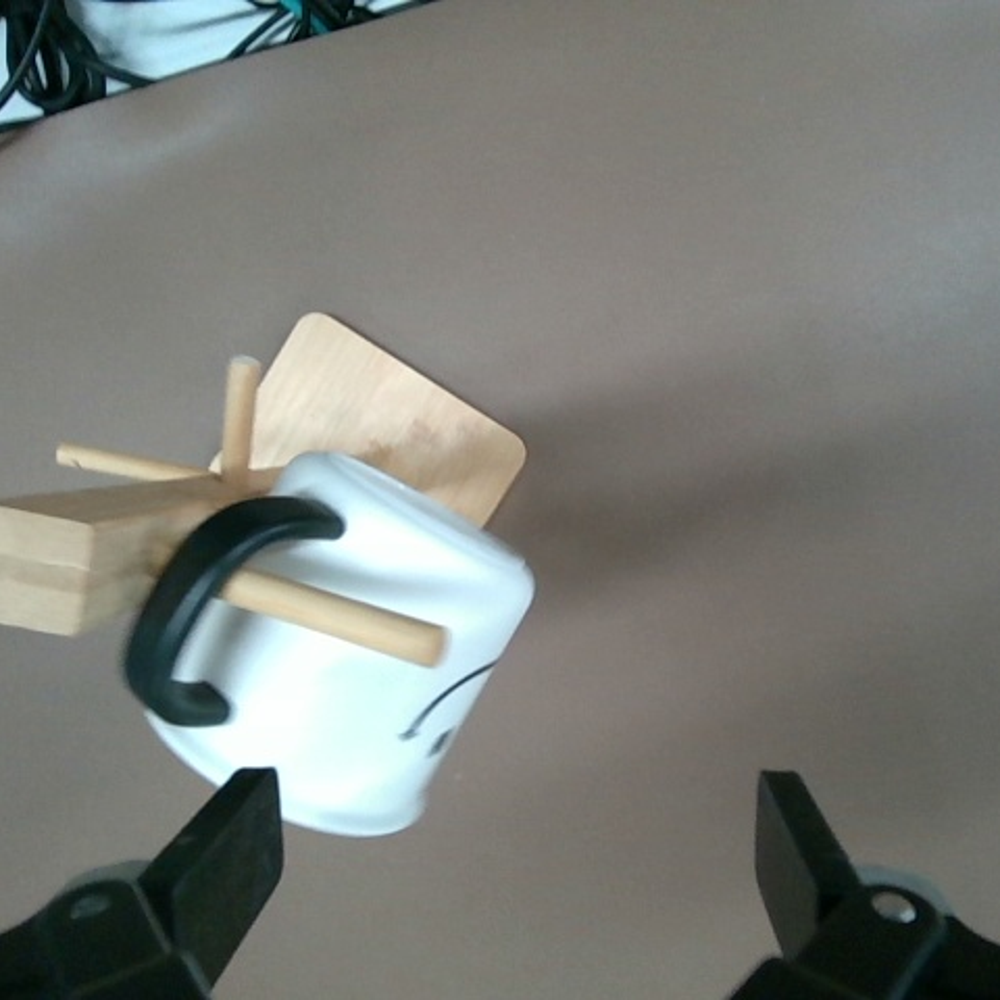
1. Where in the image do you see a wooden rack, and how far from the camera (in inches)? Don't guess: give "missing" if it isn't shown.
(117, 544), 7.5 inches
